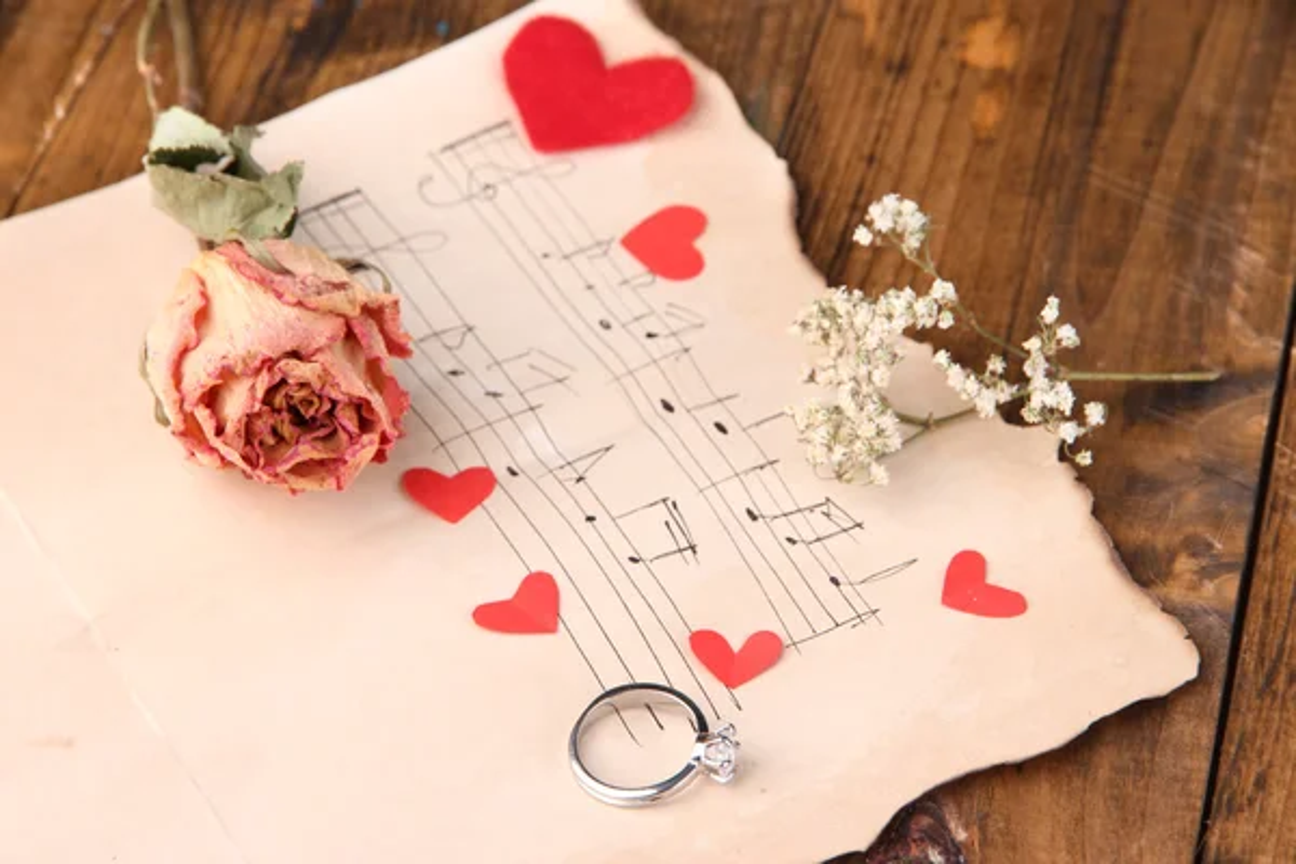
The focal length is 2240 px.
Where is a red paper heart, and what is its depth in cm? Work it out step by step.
Pixel: (588, 89)
Endpoints: (504, 70), (687, 109)
Span in the image = sqrt((687 - 504)^2 + (109 - 70)^2) = 187 px
Real span ≈ 3.3 cm
Distance = focal length * real span / span in the image = 2240 * 3.3 / 187 = 39.5 cm
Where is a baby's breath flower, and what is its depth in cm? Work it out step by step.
Pixel: (878, 355)
Endpoints: (793, 331), (1104, 407)
Span in the image = sqrt((1104 - 793)^2 + (407 - 331)^2) = 320 px
Real span ≈ 4.9 cm
Distance = focal length * real span / span in the image = 2240 * 4.9 / 320 = 34.3 cm
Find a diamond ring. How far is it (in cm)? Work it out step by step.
Pixel: (698, 763)
Endpoints: (569, 750), (737, 748)
Span in the image = sqrt((737 - 569)^2 + (750 - 748)^2) = 168 px
Real span ≈ 2.4 cm
Distance = focal length * real span / span in the image = 2240 * 2.4 / 168 = 32.0 cm
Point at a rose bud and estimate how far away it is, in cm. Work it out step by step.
Pixel: (279, 366)
Endpoints: (165, 307), (400, 430)
Span in the image = sqrt((400 - 165)^2 + (430 - 307)^2) = 265 px
Real span ≈ 3.9 cm
Distance = focal length * real span / span in the image = 2240 * 3.9 / 265 = 33.0 cm
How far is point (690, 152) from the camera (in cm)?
39.4
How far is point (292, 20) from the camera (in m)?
0.414
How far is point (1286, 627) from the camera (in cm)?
34.2
